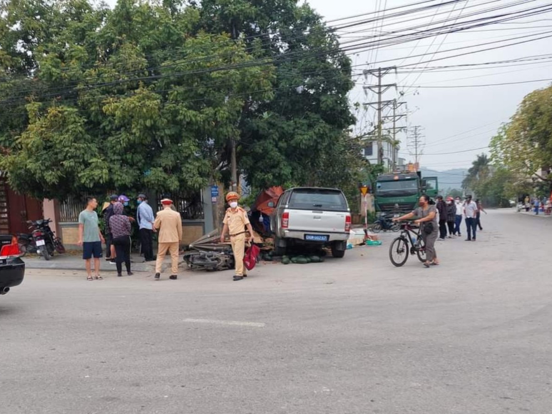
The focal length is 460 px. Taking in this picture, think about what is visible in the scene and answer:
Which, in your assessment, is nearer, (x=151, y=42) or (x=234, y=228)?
(x=234, y=228)

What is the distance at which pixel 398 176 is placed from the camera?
988 inches

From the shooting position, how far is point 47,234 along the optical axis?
46.5ft

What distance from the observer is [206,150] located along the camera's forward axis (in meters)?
14.7

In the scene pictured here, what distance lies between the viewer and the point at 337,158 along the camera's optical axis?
21.4m

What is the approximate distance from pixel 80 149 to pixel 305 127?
21.6 feet

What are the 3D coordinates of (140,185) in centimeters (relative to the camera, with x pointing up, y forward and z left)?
(60, 1311, 382)

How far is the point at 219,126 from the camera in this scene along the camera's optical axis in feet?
42.1

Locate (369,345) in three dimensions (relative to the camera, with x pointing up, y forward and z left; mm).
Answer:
(-1490, 4964, -1002)

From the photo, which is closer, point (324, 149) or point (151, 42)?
point (151, 42)

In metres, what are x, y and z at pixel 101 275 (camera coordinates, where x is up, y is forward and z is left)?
(-1.67, 11.37, 4.27)

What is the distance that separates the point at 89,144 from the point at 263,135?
5.32 m

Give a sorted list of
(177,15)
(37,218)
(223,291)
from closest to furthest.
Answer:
(223,291)
(177,15)
(37,218)

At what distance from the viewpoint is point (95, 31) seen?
1337cm

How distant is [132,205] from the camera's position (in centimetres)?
1327

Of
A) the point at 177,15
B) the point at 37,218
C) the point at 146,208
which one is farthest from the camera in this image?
the point at 37,218

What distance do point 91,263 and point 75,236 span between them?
4.10m

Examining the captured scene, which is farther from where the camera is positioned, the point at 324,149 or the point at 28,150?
the point at 324,149

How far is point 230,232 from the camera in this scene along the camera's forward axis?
9701 millimetres

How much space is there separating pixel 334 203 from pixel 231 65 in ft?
15.1

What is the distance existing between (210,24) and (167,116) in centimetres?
495

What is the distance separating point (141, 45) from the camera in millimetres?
12989

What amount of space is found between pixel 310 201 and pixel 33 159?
24.1 ft
